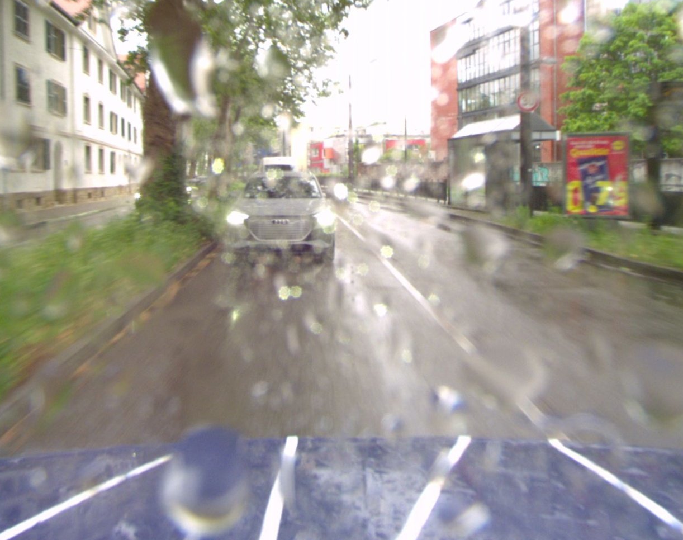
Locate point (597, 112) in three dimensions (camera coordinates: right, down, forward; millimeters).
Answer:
(16904, -10655, 34591)

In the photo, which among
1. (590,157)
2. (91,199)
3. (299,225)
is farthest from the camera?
(91,199)

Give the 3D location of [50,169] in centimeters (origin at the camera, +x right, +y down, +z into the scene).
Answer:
(-1419, -476, 2298)

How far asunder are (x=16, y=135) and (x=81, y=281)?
1872cm

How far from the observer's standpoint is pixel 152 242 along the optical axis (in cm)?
953

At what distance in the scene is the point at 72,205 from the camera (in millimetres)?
25763

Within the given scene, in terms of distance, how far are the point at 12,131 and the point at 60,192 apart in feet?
20.2

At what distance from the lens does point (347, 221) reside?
57.9 feet

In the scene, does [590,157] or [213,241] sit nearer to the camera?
[213,241]

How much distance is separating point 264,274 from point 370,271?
6.10 feet

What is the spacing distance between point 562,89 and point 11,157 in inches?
1555

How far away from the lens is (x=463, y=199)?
19324 millimetres

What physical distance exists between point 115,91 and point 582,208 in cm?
3454

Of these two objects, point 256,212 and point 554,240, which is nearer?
point 256,212

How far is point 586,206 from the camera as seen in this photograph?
11616 mm

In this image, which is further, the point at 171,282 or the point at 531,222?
the point at 531,222

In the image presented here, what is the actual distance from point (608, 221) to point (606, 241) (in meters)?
0.90

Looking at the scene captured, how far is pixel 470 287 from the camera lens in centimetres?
794

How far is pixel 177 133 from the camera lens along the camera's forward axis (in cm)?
1045

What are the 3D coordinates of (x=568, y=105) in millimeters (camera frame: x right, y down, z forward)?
(18156, -13394, 41614)

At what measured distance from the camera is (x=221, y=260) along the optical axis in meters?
9.75

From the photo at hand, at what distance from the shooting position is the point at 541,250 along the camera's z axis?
11808 millimetres

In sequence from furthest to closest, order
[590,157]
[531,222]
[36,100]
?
[36,100] > [531,222] > [590,157]
